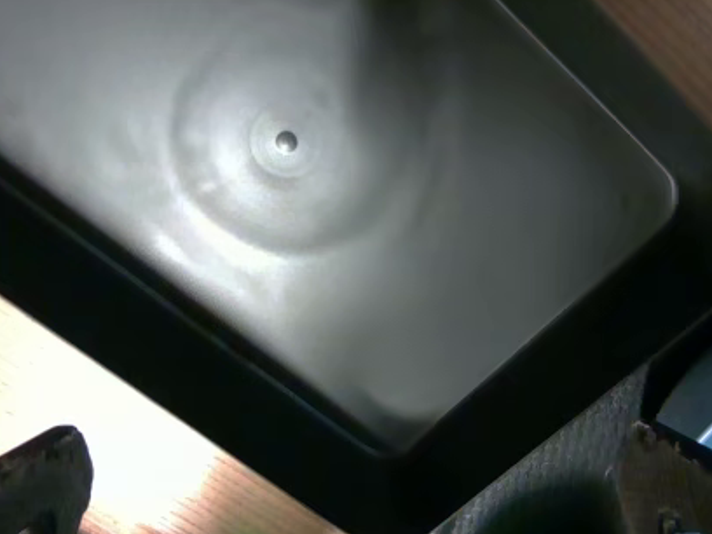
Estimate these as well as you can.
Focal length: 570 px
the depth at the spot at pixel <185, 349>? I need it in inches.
I'd say 9.1 in.
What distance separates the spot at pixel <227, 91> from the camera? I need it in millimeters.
The spot at pixel <227, 91> sits about 203 mm away.
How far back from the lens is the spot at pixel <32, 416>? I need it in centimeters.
Approximately 26.5 cm.
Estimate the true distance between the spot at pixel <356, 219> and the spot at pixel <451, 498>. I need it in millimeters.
I'd say 113 mm.
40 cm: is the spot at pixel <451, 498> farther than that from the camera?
no
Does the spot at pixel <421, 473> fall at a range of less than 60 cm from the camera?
yes
